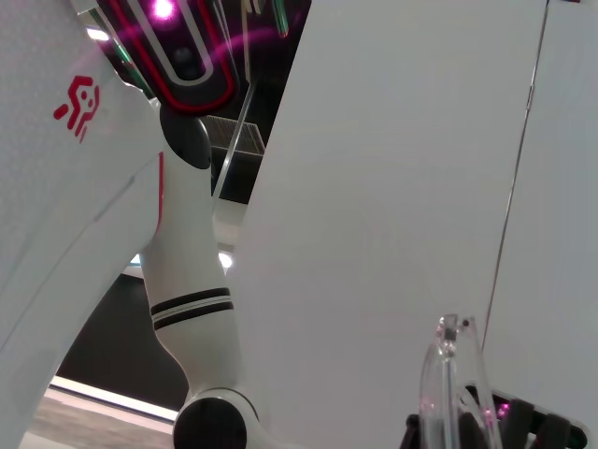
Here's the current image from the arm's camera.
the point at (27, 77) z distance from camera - 23 cm
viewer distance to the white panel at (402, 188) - 84 cm
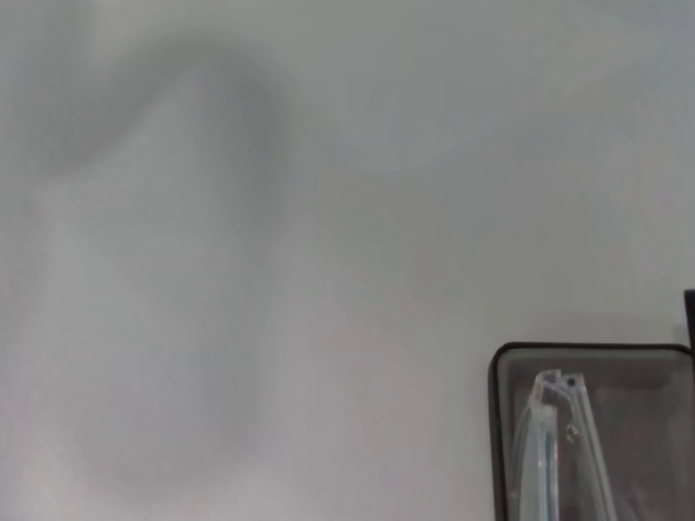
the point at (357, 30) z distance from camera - 32 cm
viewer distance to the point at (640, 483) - 25 cm
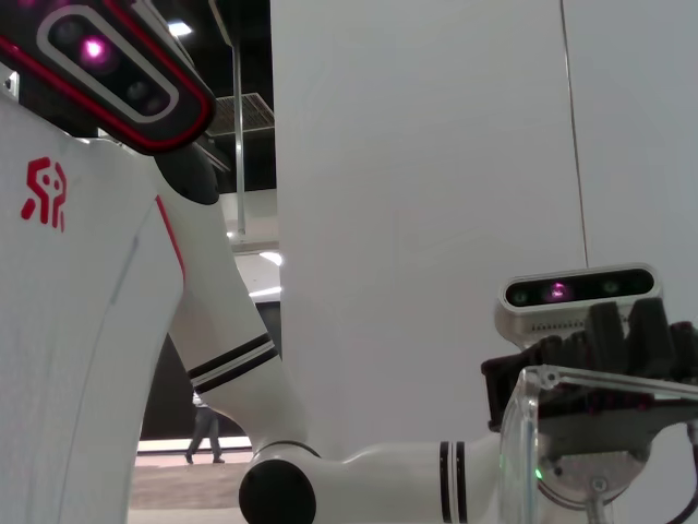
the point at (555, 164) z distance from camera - 79 cm
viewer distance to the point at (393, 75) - 85 cm
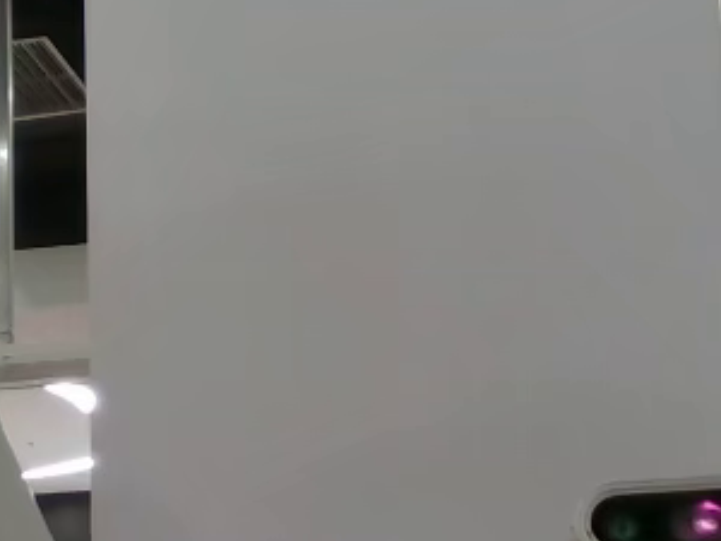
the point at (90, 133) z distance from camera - 87 cm
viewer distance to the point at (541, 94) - 85 cm
